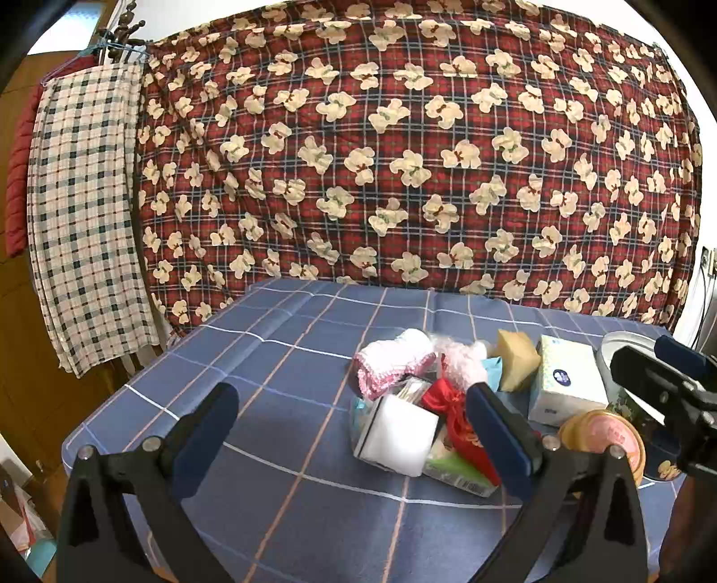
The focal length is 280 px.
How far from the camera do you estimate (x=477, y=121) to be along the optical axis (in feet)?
1.267

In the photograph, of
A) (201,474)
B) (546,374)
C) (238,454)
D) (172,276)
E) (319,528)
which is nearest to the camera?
(201,474)

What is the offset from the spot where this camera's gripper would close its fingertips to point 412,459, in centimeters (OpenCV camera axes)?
(4.8, 8.4, 5.6)

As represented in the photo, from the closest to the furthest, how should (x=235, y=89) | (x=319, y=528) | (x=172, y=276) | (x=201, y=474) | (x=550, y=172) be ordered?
(x=201, y=474), (x=319, y=528), (x=550, y=172), (x=235, y=89), (x=172, y=276)

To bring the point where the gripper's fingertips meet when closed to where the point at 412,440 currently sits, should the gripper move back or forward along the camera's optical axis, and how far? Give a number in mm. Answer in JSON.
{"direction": "forward", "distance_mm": 63}

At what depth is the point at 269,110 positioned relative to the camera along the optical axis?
460mm

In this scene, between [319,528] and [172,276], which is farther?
[172,276]

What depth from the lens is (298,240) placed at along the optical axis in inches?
23.74

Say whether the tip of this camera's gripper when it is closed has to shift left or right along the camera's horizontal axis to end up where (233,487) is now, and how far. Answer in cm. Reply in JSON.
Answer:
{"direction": "left", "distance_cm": 10.0}

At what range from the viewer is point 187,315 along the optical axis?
755mm

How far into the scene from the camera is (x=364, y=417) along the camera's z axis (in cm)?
23.1

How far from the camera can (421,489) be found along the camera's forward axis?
188mm

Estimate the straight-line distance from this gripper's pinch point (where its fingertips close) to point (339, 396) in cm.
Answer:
18.2

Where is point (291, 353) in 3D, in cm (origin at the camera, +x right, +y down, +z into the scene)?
(-8.2, 6.5, 37.1)

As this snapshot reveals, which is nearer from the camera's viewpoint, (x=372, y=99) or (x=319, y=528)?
(x=319, y=528)

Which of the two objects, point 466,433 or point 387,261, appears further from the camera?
point 387,261

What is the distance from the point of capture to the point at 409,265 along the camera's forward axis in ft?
1.833

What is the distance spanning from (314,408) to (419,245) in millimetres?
383

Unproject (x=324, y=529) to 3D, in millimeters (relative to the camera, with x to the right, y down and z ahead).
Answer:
(-20, 168, 156)

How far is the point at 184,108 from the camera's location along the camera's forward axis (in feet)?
1.553

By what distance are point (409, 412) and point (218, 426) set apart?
160 mm

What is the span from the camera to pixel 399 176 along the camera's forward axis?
0.469 metres

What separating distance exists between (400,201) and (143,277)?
79.2 cm

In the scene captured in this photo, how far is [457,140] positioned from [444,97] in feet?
0.321

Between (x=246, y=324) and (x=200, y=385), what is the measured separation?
159 mm

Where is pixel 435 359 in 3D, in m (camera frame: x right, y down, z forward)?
(0.103, 0.064, 0.318)

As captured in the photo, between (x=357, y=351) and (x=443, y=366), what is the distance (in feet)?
0.483
